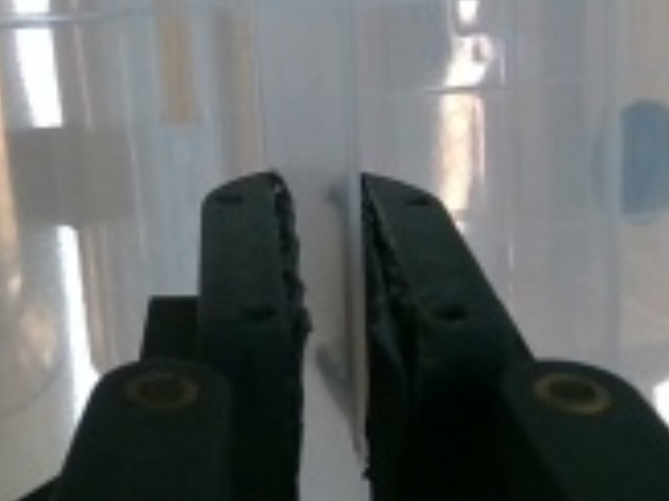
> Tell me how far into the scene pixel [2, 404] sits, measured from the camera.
roughly 26.8 cm
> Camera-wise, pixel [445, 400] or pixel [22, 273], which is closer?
pixel [445, 400]
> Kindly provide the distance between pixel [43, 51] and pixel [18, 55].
roughly 0.7 cm
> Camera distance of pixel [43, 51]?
roughly 25.6 cm
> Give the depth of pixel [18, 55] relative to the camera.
roughly 25.5 cm
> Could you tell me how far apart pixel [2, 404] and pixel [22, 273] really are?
roughly 4.1 cm
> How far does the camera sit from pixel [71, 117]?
roughly 26.2 cm
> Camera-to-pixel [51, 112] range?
roughly 26.0 cm
